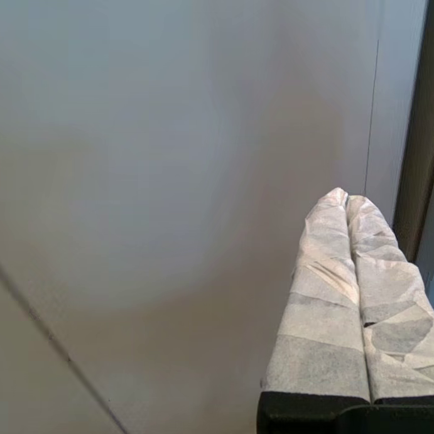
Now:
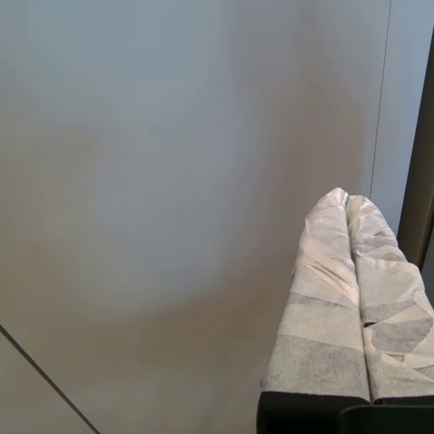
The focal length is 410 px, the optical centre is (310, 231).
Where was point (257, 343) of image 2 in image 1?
[258, 325]
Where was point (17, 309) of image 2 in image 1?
[36, 280]
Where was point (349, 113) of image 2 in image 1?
[345, 102]
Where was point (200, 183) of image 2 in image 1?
[205, 165]
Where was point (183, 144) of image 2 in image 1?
[190, 127]
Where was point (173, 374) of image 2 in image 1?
[178, 352]
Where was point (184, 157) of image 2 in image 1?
[191, 139]
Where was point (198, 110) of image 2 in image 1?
[204, 95]
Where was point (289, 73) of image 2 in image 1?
[288, 63]
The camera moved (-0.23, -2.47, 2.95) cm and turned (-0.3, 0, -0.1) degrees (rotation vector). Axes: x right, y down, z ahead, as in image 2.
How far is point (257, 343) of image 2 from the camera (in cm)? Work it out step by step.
In image 1: (258, 325)
Lens distortion: small
Corrected for the turn = (258, 325) rotated by (0.3, 0, 0.1) degrees = (258, 323)
Disparity in y = 323 − 343 = -20 px
Pixels from centre = 323 − 231 = 92 px
Depth = (focal length × move down − pixels from centre × move ahead) / disparity = (410 × (-2.47) − 92 × 2.95) / (-20) = (-1012.7 − 271.4) / (-20) = -1284.1 / (-20) = 64.2 cm
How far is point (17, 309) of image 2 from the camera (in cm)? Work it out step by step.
In image 1: (36, 280)
Lens distortion: small
Corrected for the turn = (36, 280) rotated by (0.3, 0, 0.1) degrees = (36, 277)
Disparity in y = 277 − 309 = -32 px
Pixels from centre = 277 − 231 = 46 px
Depth = (focal length × move down − pixels from centre × move ahead) / disparity = (410 × (-2.47) − 46 × 2.95) / (-32) = (-1012.7 − 135.7) / (-32) = -1148.4 / (-32) = 35.9 cm
